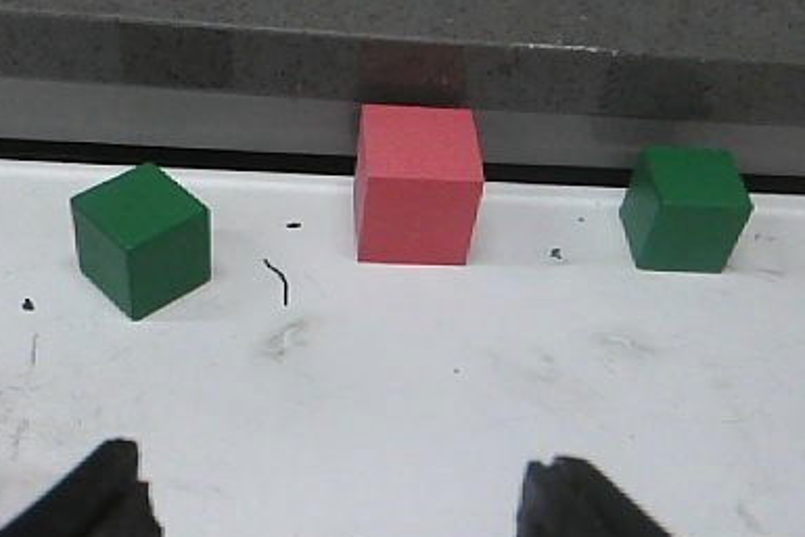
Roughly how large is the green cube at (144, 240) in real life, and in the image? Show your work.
Actual span ~ 6.6 cm
Edges: (114, 178), (174, 300)
Apparent span = sqrt((174 - 114)**2 + (300 - 178)**2) = 136 px
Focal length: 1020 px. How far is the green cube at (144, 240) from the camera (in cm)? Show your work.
Depth = focal length * actual span / apparent span = 1020 * 6.6 / 136 = 49.5 cm
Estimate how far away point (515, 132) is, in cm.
58.1
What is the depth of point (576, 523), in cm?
10.5
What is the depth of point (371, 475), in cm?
45.2
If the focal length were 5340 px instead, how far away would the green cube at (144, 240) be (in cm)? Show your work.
Depth = focal length * actual span / apparent span = 5340 * 6.6 / 136 = 259.1 cm
